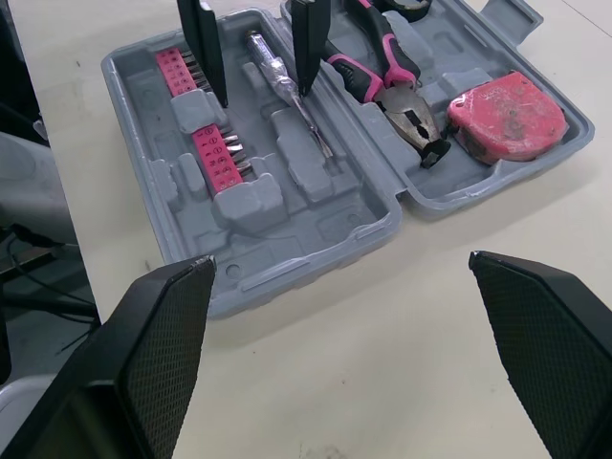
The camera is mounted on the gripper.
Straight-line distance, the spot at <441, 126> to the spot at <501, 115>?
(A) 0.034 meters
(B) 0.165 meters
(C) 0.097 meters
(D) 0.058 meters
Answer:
A
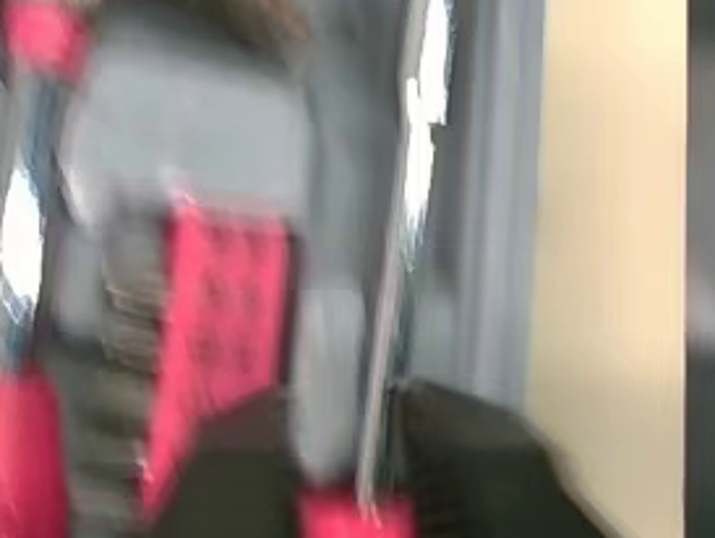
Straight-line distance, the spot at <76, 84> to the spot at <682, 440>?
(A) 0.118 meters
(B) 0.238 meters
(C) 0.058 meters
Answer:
A
